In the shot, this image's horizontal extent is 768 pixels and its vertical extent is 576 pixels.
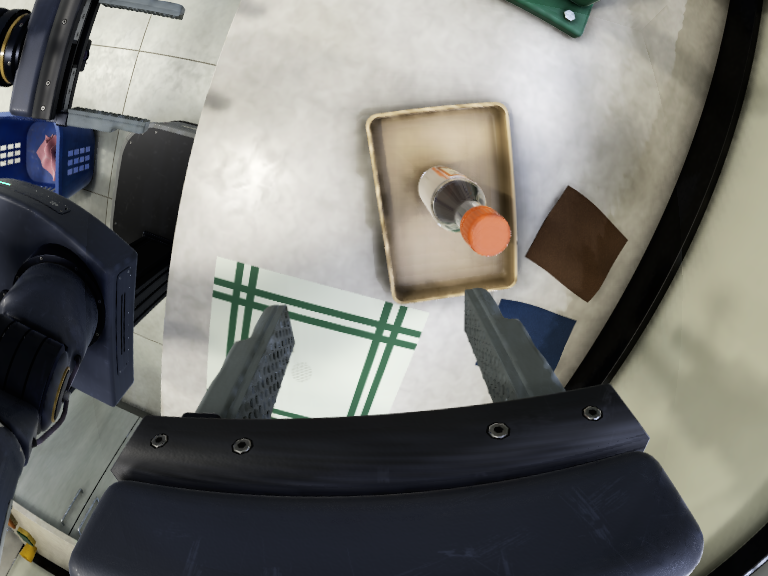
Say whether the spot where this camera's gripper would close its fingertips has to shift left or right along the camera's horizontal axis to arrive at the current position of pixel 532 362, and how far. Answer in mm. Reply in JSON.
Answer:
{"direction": "right", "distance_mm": 47}

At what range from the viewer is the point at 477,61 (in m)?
0.34

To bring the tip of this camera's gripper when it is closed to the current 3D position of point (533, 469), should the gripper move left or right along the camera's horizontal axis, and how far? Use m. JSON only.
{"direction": "right", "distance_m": 0.029}

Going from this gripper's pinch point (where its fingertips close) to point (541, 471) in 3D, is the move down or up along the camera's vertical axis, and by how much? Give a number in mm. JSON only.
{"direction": "down", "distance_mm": 20}

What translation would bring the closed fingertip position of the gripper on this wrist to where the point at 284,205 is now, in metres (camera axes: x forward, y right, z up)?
(0.230, -0.104, 0.101)

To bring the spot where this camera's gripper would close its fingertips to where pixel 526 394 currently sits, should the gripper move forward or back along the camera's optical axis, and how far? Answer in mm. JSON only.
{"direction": "back", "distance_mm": 69}

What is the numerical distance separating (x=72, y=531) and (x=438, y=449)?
1702 mm

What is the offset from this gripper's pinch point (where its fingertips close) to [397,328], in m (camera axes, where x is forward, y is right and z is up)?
(0.293, 0.019, -0.036)

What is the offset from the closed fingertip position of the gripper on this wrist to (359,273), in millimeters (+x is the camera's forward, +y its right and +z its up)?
(263, -25, 29)

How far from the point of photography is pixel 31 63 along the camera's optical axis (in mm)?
166

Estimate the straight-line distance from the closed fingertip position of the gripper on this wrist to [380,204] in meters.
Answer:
0.22

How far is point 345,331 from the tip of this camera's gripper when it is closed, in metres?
0.30

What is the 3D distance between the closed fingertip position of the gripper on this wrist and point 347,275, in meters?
0.27

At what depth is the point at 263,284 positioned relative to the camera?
429mm

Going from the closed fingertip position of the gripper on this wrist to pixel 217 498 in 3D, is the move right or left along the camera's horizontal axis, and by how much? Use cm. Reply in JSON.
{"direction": "left", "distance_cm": 2.6}

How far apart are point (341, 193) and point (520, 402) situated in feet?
1.14

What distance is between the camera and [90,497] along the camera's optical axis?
1.05m

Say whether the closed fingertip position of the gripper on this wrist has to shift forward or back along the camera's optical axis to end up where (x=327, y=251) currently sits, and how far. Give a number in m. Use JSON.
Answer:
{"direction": "forward", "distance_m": 0.252}

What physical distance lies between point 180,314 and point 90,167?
4.048 ft

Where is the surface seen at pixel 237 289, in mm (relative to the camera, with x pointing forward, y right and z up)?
(431, -175, -2)
